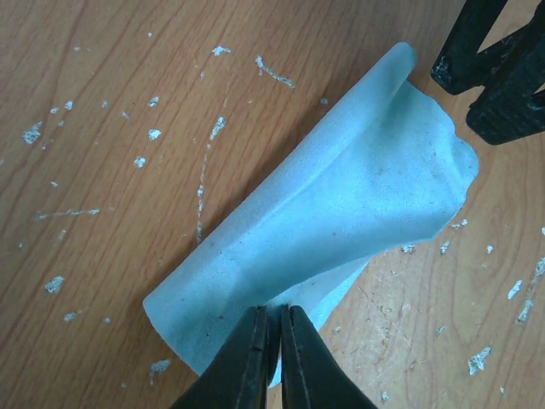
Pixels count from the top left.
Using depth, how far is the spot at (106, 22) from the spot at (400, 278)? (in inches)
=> Just about 6.2 inches.
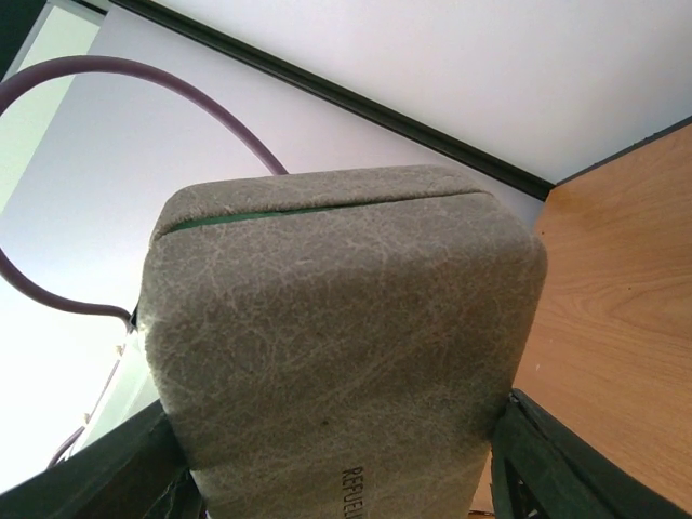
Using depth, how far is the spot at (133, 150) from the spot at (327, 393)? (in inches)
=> Just about 33.3 inches.
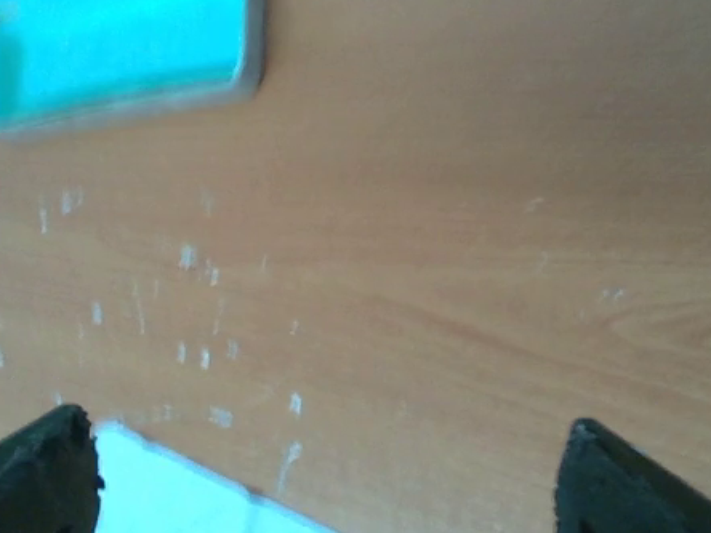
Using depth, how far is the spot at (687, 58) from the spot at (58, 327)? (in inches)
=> Just about 11.1 inches.
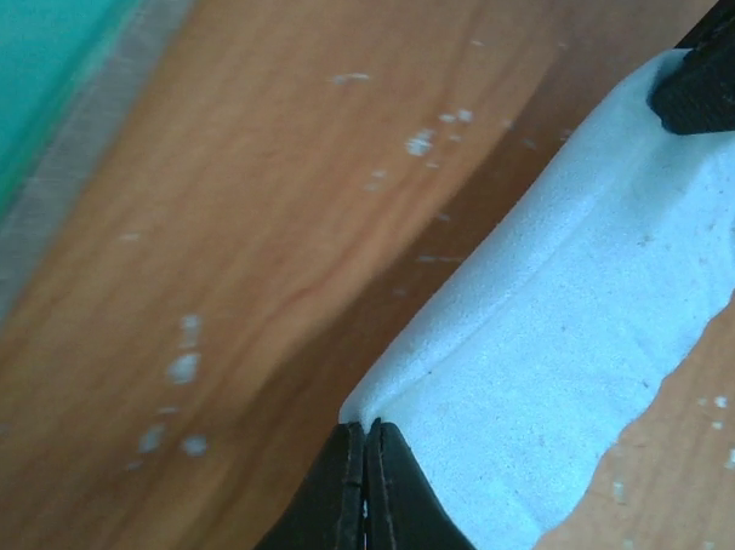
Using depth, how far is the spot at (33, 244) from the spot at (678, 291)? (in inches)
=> Just about 6.2 inches.
